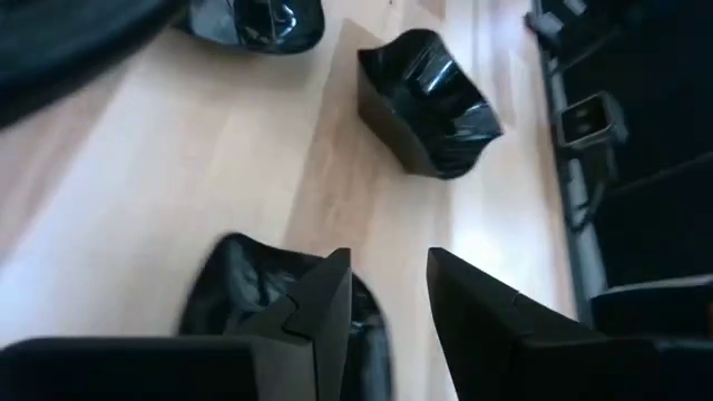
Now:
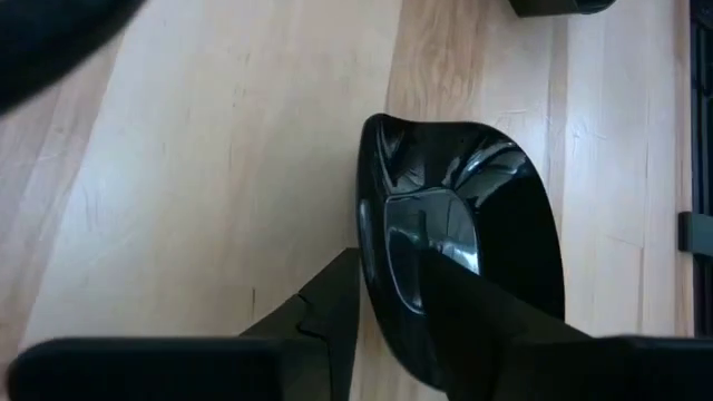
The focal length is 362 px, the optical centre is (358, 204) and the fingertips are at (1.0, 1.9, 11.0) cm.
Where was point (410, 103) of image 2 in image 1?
[306, 245]
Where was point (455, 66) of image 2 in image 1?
[349, 214]
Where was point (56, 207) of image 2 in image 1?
out of view
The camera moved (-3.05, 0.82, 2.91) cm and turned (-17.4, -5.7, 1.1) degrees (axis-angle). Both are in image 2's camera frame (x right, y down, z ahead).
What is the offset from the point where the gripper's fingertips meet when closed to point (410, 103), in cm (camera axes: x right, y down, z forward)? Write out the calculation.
Match in image 1: (306, 245)
Lens distortion: small
With the camera's turn undone = (306, 245) rotated by (17.4, 5.7, -1.1) degrees = (342, 135)
Shift in x = 342 − 410 = -68 px
Pixels from centre = 342 − 358 = -16 px
Depth = (focal length × move right − pixels from centre × move ahead) / shift = (362 × (-3.05) − (-16) × 2.91) / (-68) = (-1104.1 − (-46.56)) / (-68) = -1057.54 / (-68) = 15.6 cm
Right of the camera = (x − centre x) × depth / focal length = (410 − 358) × 15.6 / 362 = 2.2 cm
Down from the camera = (y − centre y) × depth / focal length = (103 − 204) × 15.6 / 362 = -4.4 cm
Offset = (right, down, depth) − fingertips = (2.2, -4.4, 15.6) − (1.0, 1.9, 11.0) = (1.2, -6.3, 4.6) cm
Between the fingers? no
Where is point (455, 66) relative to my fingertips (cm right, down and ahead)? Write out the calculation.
Match in image 1: (349, 214)
Lens distortion: small
With the camera's turn undone = (349, 214) rotated by (17.4, 5.7, -1.1) degrees = (385, 101)
Shift in x = 385 − 455 = -70 px
Pixels from centre = 385 − 358 = 27 px
Depth = (focal length × move right − pixels from centre × move ahead) / shift = (362 × (-3.05) − 27 × 2.91) / (-70) = (-1104.1 − 78.57) / (-70) = -1182.67 / (-70) = 16.9 cm
Right of the camera = (x − centre x) × depth / focal length = (455 − 358) × 16.9 / 362 = 4.5 cm
Down from the camera = (y − centre y) × depth / focal length = (66 − 204) × 16.9 / 362 = -6.4 cm
Offset = (right, down, depth) − fingertips = (4.5, -6.4, 16.9) − (1.0, 1.9, 11.0) = (3.5, -8.3, 5.9) cm
Between the fingers? no
